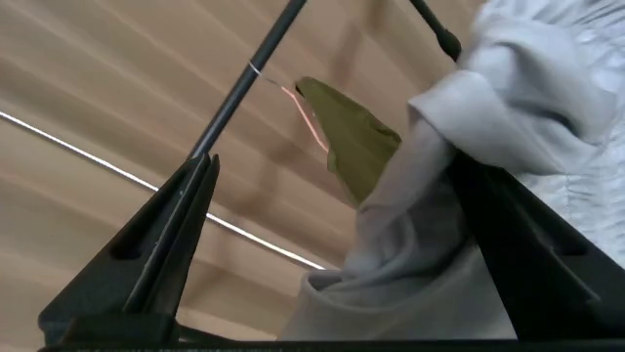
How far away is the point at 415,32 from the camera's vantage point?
88.0cm

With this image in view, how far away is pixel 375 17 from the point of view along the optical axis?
2.631 feet

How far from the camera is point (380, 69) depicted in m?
0.83

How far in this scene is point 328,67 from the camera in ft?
2.56

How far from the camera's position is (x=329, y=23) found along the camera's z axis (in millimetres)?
752

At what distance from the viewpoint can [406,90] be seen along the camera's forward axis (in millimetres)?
886

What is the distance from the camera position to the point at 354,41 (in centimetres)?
79.0

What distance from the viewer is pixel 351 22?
774mm

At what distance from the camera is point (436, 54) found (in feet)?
3.02
